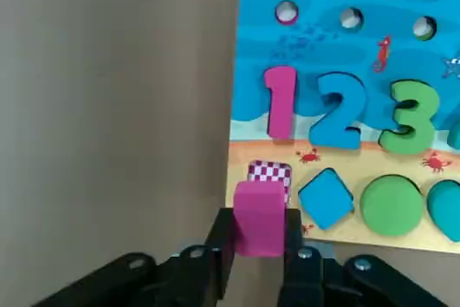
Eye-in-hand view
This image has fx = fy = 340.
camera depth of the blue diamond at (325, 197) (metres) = 0.18
